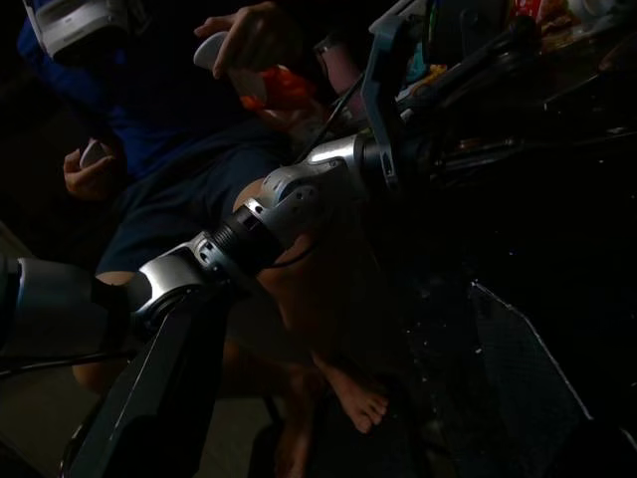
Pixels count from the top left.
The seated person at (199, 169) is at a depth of 31 in.
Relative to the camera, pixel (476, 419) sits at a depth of 6 in.
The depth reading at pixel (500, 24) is 26 in.
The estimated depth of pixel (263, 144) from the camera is 32 in.
